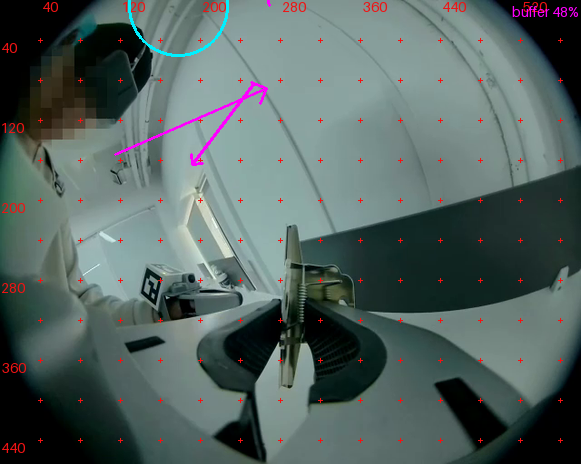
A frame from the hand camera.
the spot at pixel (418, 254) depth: 188 mm
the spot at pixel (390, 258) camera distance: 222 mm
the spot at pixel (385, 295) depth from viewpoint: 256 mm
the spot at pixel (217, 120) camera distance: 491 mm
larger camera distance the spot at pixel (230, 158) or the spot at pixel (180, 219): The spot at pixel (180, 219)
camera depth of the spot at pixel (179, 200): 1256 mm
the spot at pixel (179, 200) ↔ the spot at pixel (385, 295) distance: 1838 mm
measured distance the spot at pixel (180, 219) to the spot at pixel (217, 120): 1839 mm
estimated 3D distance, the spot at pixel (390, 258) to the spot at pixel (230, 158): 676 mm
